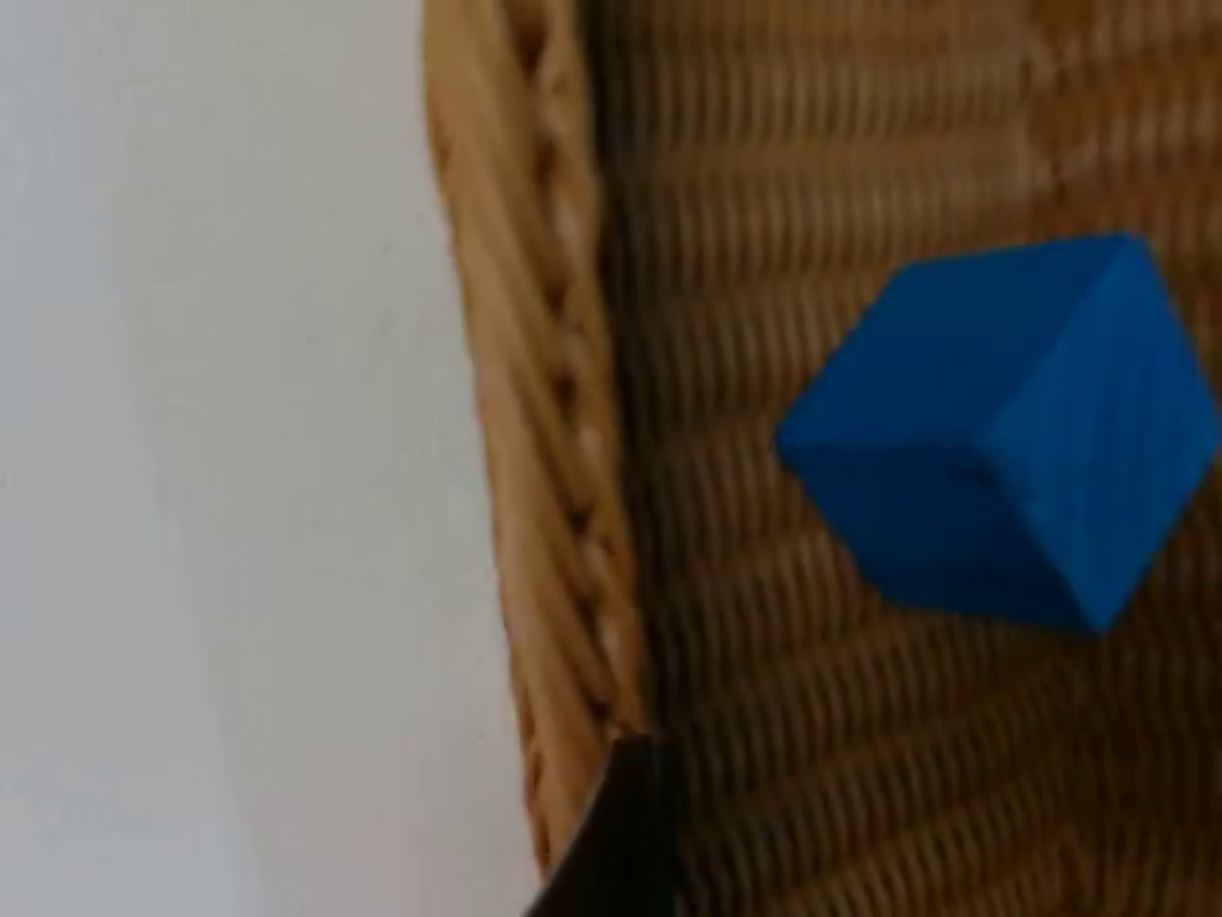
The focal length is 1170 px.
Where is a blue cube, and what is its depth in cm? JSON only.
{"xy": [1003, 440], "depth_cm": 19.5}
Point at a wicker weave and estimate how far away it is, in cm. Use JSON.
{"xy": [884, 759], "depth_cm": 25.4}
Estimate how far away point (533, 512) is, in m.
0.152
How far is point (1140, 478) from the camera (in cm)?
21.3
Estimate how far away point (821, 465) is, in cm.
22.4
